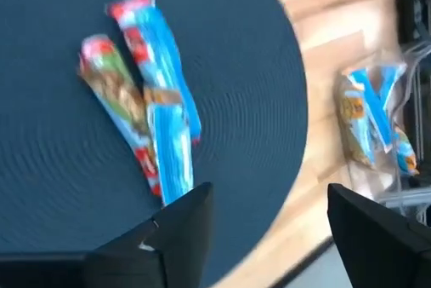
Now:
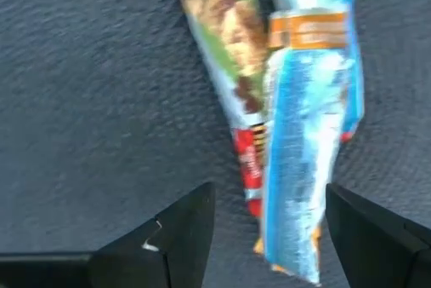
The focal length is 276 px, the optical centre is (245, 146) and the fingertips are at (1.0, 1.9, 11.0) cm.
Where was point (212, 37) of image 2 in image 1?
[113, 103]
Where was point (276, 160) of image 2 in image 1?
[164, 158]
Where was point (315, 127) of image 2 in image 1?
[178, 140]
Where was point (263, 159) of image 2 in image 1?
[154, 161]
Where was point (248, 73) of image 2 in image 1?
[137, 119]
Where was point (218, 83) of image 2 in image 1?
[124, 127]
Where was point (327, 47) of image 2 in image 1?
[174, 102]
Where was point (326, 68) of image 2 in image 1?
[176, 112]
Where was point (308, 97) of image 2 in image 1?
[171, 126]
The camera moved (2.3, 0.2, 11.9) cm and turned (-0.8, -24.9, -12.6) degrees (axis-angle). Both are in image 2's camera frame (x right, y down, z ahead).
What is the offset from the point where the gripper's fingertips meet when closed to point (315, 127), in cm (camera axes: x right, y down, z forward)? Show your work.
Same point in image 1: (178, 140)
Lens distortion: small, but the parallax is too slight for a reliable depth
Estimated depth ≈ 10.8 cm
Right of the camera = (x - centre x) · depth / focal length = (315 - 245) · 10.8 / 276 = 2.7 cm
Down from the camera = (y - centre y) · depth / focal length = (127 - 146) · 10.8 / 276 = -0.7 cm
From the fingertips = (right, down, depth) - fingertips = (2.7, -0.7, 10.8) - (1.0, 1.9, 11.0) = (1.7, -2.6, -0.2) cm
Would closing now pinch that exact spot? no
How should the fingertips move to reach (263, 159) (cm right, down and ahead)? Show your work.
Same point in image 1: (154, 161)
Lens distortion: small, but the parallax is too slight for a reliable depth
Estimated depth ≈ 11.9 cm
Right of the camera = (x - centre x) · depth / focal length = (263 - 245) · 11.9 / 276 = 0.8 cm
Down from the camera = (y - centre y) · depth / focal length = (159 - 146) · 11.9 / 276 = 0.6 cm
From the fingertips = (right, down, depth) - fingertips = (0.8, 0.6, 11.9) - (1.0, 1.9, 11.0) = (-0.2, -1.3, 0.9) cm
Would closing now pinch that exact spot? maybe
